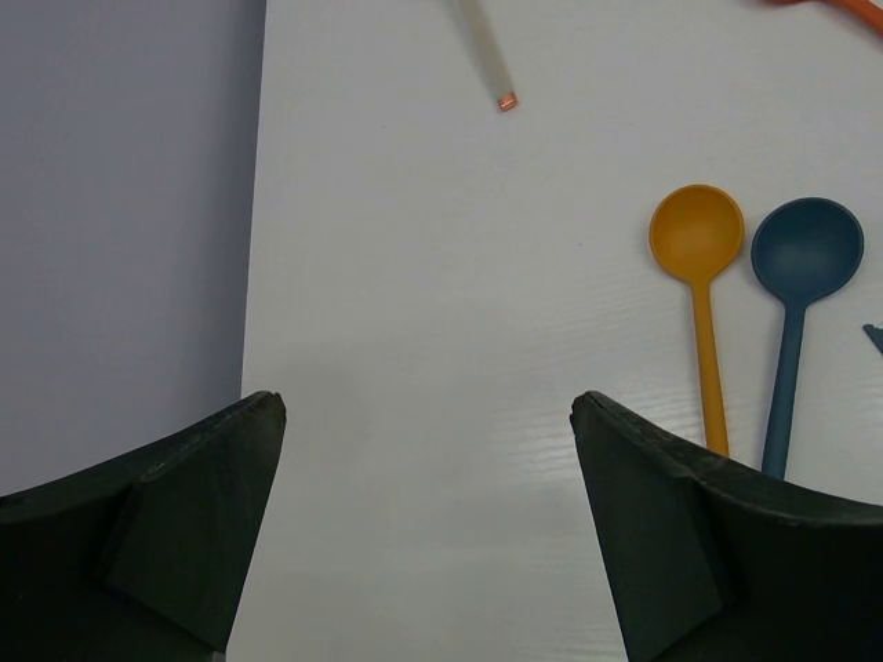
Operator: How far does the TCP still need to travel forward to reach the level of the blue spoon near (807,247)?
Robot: around 9.6 centimeters
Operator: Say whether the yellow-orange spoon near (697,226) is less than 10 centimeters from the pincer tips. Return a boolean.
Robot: false
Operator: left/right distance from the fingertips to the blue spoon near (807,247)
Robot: 16.5 centimeters right
